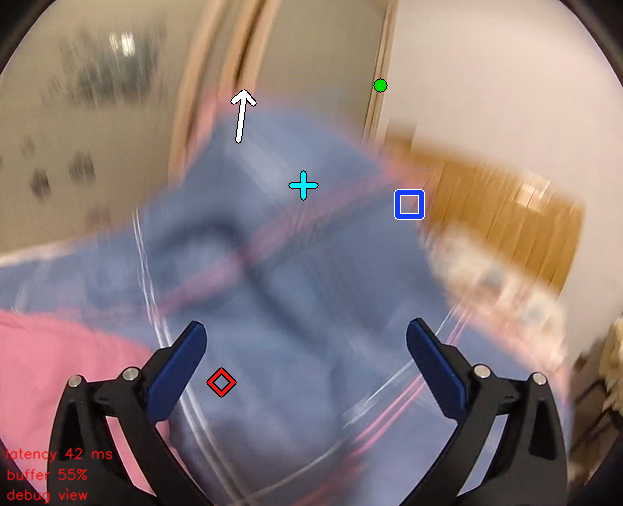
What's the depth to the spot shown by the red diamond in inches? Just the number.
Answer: 10.2
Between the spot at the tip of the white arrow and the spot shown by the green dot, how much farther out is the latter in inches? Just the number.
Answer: 15.9
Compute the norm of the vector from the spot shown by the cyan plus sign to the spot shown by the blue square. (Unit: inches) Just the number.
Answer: 8.9
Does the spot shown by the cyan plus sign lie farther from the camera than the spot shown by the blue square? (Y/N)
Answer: N
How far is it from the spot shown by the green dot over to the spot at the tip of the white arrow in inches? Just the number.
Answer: 34.0
